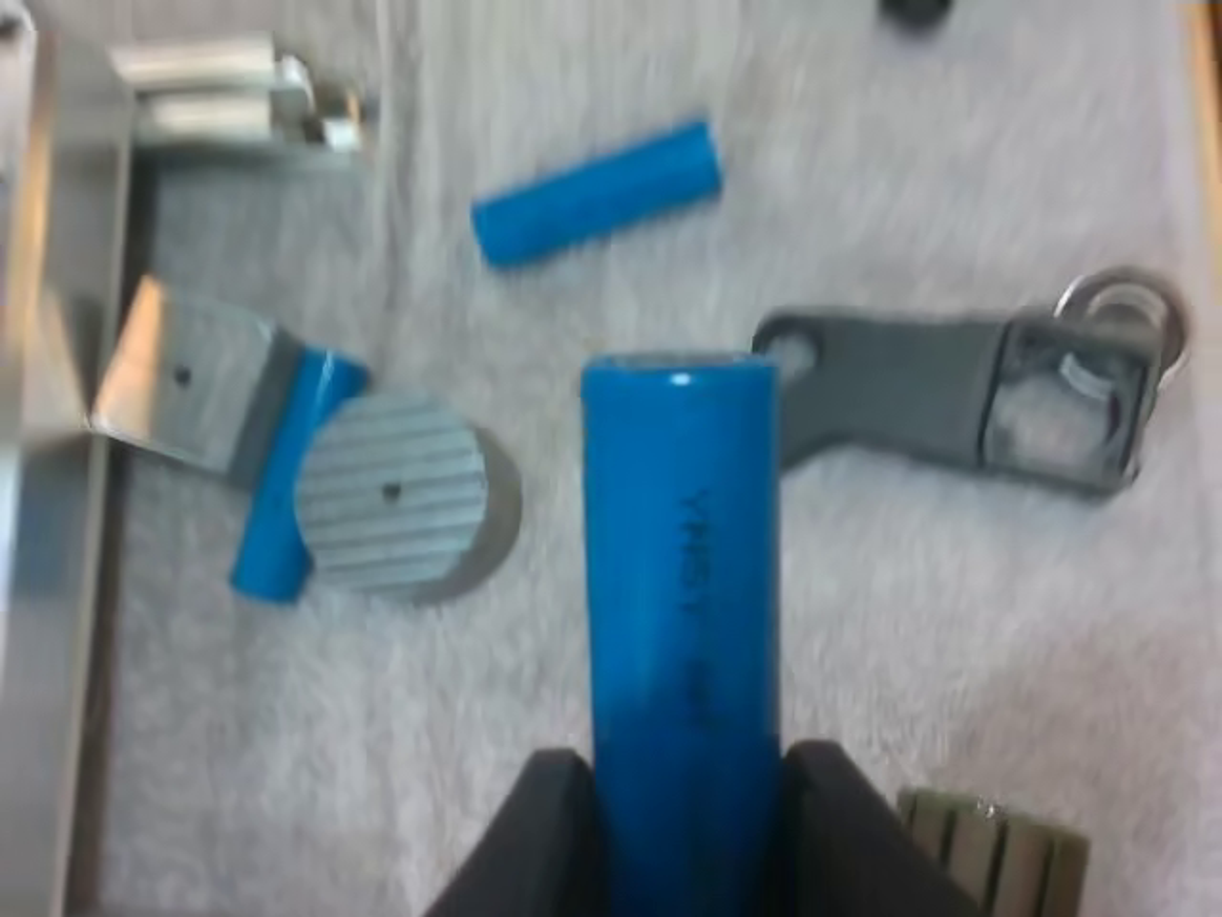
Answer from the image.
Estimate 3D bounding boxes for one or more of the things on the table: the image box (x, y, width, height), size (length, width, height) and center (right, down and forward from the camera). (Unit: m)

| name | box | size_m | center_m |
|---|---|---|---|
| ridged metal part | [296, 394, 225, 210] | [0.050, 0.049, 0.028] | [-0.048, 0.011, 0.295] |

